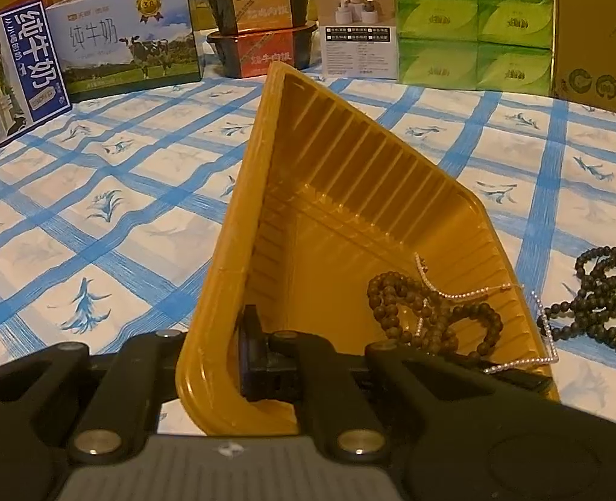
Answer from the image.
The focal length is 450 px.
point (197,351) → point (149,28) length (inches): 30.2
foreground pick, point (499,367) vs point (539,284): point (499,367)
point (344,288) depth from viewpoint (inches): 11.2
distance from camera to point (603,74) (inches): 21.8
